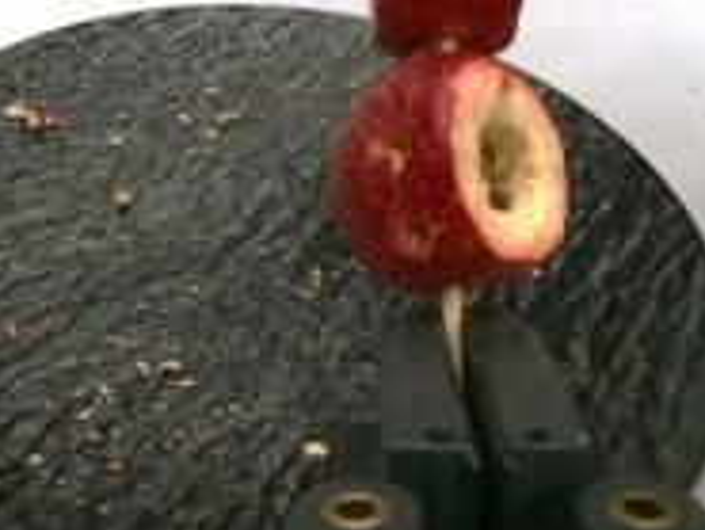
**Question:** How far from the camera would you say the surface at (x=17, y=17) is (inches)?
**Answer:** Approximately 11.6 in.

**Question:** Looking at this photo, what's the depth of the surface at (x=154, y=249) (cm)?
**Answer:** Approximately 20.5 cm.

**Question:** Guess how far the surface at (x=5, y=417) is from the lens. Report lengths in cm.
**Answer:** Approximately 15.7 cm.

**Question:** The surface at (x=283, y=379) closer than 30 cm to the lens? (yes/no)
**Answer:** Yes.

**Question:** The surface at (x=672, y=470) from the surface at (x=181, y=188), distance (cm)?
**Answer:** Approximately 14.0 cm.

